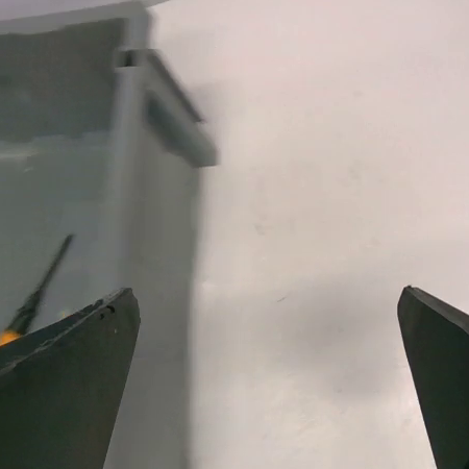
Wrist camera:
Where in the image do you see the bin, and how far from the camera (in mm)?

(144, 189), 298 millimetres

